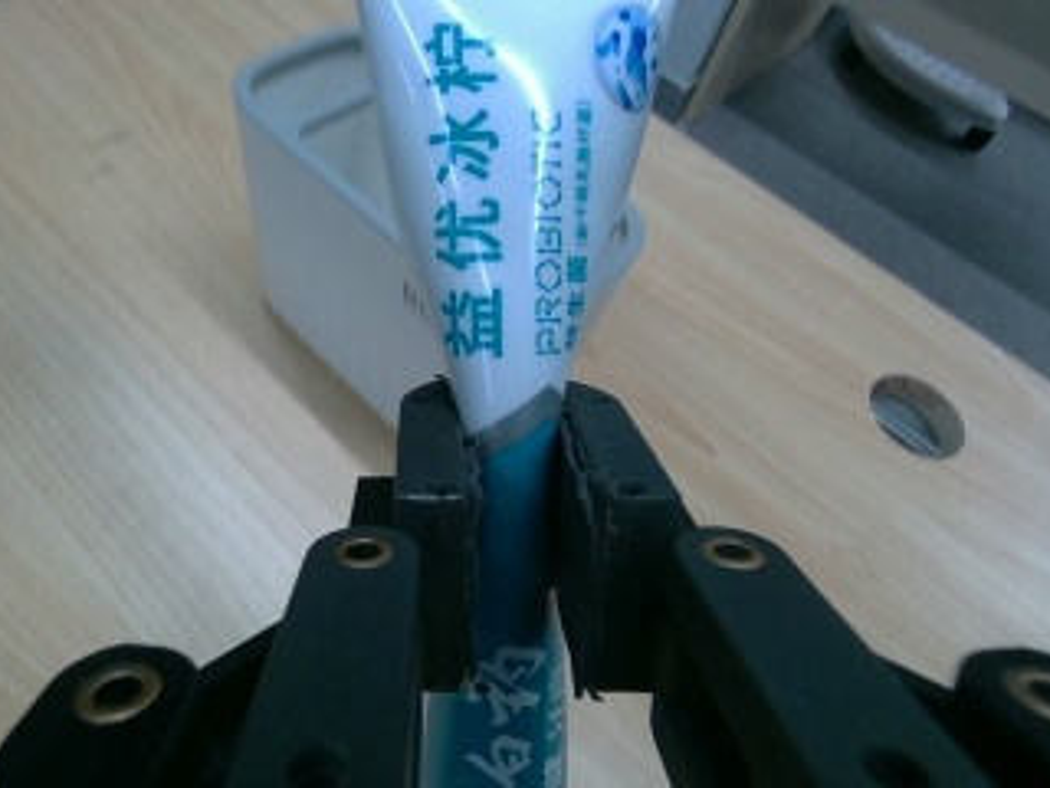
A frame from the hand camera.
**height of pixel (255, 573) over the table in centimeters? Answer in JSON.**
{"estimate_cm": 0.0}

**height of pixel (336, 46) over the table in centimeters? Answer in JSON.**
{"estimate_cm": 10.9}

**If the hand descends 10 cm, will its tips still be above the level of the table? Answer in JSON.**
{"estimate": true}

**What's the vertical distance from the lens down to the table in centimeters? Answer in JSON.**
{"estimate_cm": 28.0}

